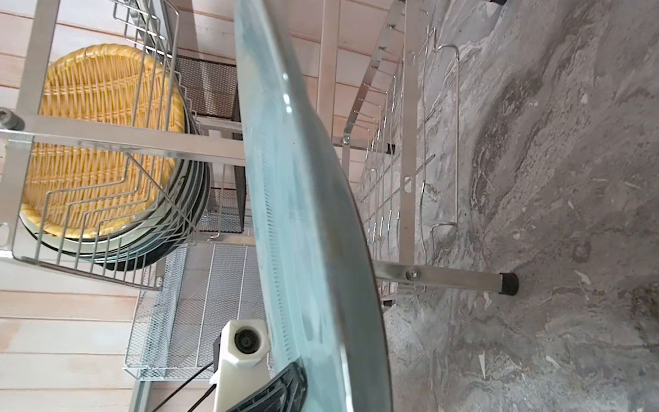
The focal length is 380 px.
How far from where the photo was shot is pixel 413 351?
45.0 cm

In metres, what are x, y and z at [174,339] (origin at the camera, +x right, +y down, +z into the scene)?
(-0.314, 0.262, 0.800)

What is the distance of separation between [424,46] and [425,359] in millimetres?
383

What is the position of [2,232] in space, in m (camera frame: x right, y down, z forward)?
(-0.186, 0.016, 0.239)

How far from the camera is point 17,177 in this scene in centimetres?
24.6

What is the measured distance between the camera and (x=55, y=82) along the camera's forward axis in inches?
16.30

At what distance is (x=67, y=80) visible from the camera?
16.34 inches

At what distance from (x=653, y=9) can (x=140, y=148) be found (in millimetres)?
287

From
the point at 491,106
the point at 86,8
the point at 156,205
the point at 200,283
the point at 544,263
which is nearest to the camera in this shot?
the point at 544,263

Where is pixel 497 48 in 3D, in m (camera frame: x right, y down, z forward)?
(0.147, -0.126, 0.328)

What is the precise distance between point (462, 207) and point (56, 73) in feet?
1.364

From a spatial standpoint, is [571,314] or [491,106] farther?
[491,106]

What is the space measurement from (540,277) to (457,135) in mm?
189

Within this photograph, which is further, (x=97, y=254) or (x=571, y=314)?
(x=97, y=254)

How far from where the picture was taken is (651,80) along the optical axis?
17.4cm

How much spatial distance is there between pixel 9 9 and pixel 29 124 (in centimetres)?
56.8

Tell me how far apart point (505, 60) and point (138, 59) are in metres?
0.337

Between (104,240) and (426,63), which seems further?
(426,63)

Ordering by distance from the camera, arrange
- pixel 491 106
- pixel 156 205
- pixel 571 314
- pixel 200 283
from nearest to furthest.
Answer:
1. pixel 571 314
2. pixel 491 106
3. pixel 156 205
4. pixel 200 283

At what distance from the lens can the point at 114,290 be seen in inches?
35.98

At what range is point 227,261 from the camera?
84.6 cm

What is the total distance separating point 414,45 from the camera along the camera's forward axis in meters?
0.309

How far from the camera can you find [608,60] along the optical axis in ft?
0.665
